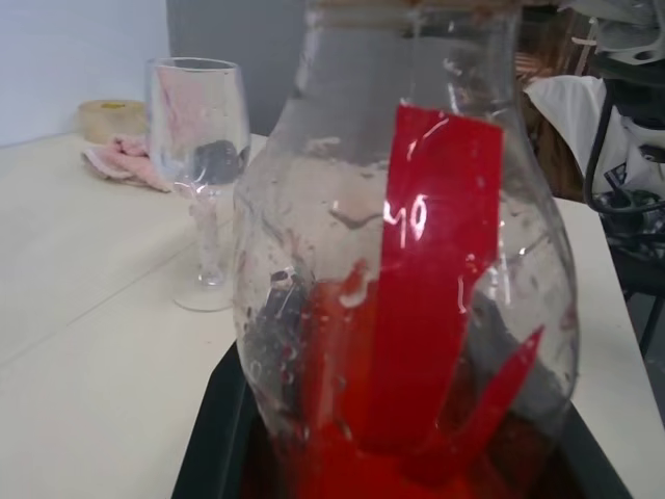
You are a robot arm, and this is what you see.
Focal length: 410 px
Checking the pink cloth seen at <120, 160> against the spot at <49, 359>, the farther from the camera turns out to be the pink cloth seen at <120, 160>.
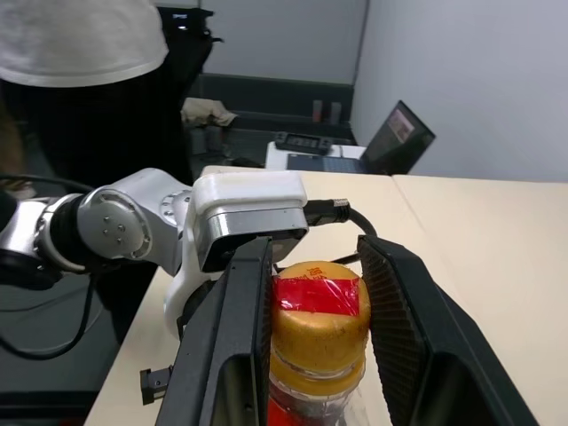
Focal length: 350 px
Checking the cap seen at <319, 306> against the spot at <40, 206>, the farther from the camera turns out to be the spot at <40, 206>.
